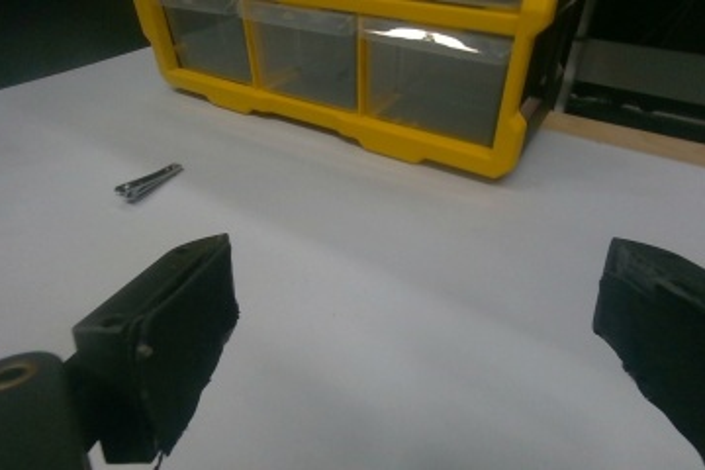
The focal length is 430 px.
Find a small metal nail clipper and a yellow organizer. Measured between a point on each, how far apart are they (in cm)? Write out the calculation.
Small metal nail clipper: at (138, 188), depth ≈ 31.4 cm
Yellow organizer: at (427, 77), depth ≈ 31.8 cm
Offset in the image plane ≈ 23.1 cm
Depth offset = 31.8 − 31.4 = 0.4 cm
Straight-line distance = √(offset in the image plane² + depth offset²) = √(23.1² + 0.4²) = 23.1 cm
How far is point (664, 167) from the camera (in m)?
0.350
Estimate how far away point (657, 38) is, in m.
1.362
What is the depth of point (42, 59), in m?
0.510
